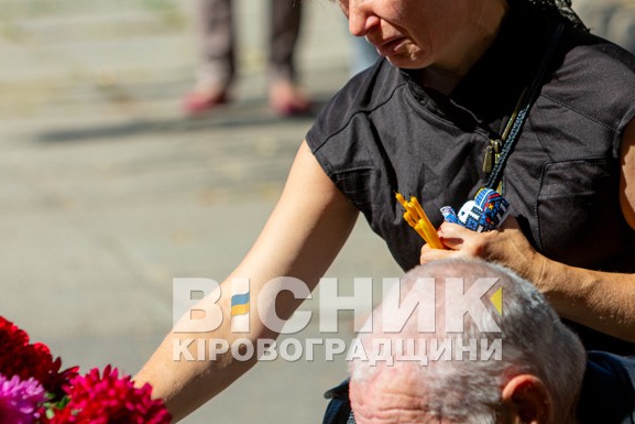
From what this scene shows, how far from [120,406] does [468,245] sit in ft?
2.15

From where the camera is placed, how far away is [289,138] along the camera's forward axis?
13467mm

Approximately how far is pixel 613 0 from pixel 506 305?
1266 centimetres

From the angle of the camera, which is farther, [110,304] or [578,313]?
[110,304]

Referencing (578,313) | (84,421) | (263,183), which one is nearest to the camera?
(84,421)

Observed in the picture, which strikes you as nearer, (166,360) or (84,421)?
(84,421)

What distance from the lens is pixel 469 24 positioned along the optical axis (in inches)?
178

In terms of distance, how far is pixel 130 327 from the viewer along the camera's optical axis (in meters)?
10.1

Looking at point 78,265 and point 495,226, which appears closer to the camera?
point 495,226

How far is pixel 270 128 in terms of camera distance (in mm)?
13732

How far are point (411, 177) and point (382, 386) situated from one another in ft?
3.32

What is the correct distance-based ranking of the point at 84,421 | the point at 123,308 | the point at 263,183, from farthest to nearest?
the point at 263,183 → the point at 123,308 → the point at 84,421

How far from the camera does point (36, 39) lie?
16.2 m

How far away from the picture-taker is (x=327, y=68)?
15335 millimetres

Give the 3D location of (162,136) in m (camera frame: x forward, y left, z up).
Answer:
(13.66, 0.64, 0.31)

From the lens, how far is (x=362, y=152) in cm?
478

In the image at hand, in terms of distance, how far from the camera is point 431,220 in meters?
4.63

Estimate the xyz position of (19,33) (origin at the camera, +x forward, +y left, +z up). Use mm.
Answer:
(16388, 1484, 887)

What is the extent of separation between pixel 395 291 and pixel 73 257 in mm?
7415

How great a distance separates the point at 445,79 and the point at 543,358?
0.96m

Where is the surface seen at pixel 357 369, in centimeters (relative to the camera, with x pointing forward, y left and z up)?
(381, -5, -18)

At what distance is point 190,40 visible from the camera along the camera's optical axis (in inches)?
642

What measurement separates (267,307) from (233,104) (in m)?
9.50
